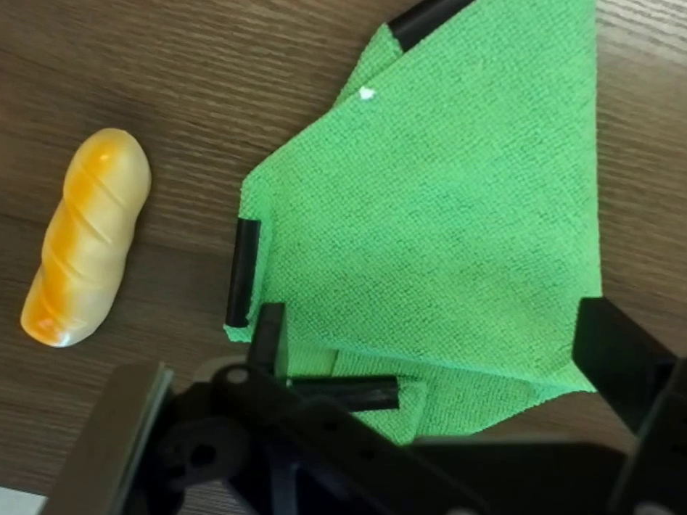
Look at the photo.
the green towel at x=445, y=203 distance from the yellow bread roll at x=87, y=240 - 14.8cm
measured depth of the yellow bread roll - 21.7cm
